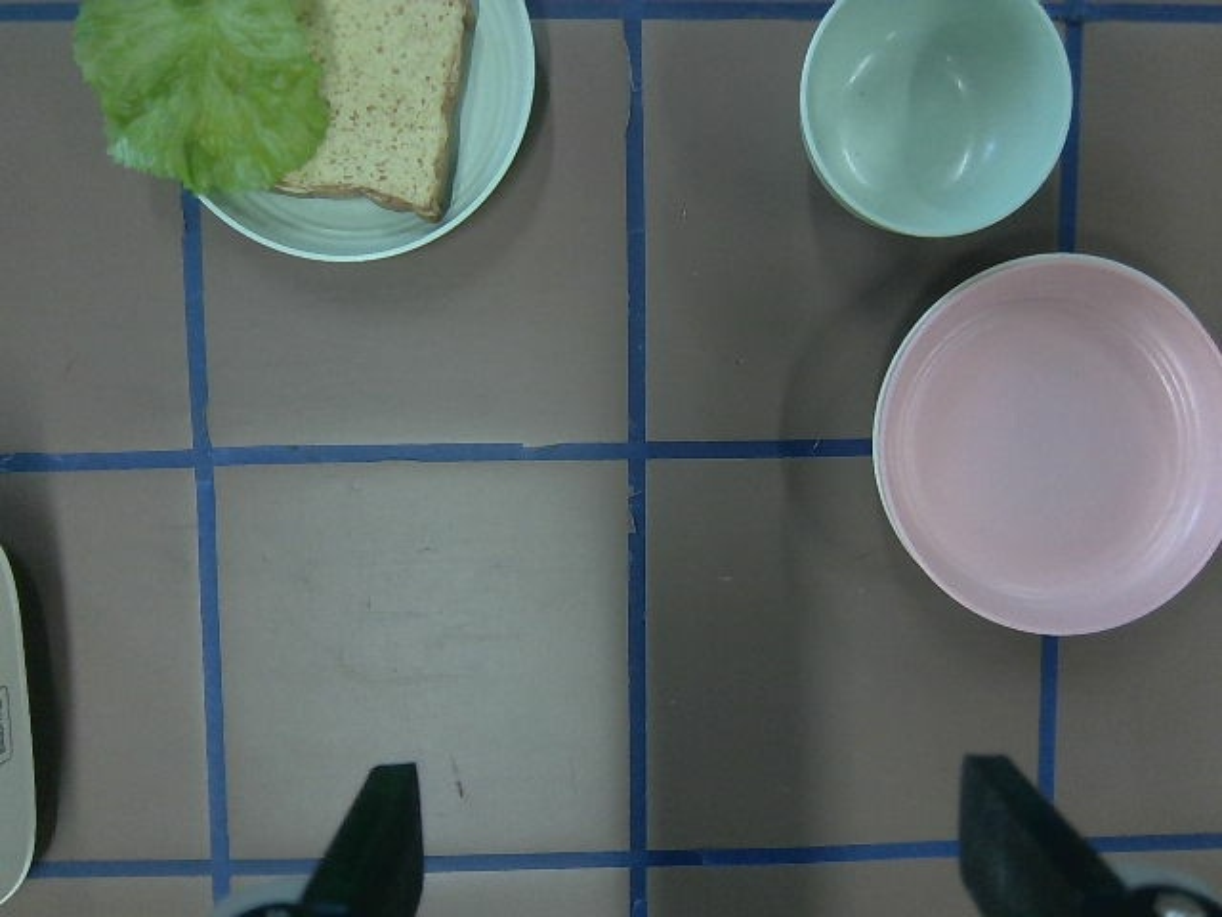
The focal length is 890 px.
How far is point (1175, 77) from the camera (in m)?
0.493
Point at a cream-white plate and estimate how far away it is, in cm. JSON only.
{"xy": [308, 228], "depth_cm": 47.6}
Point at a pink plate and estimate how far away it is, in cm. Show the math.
Position in the image: (1051, 415)
Opposite edges: (1048, 256), (1048, 633)
Span in the image = 633 - 256 = 377 px
Physical span: about 20.5 cm
Distance = focal length * physical span / span in the image = 890 * 20.5 / 377 = 48.4 cm
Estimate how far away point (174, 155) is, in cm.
44.5
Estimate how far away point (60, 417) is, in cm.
49.1
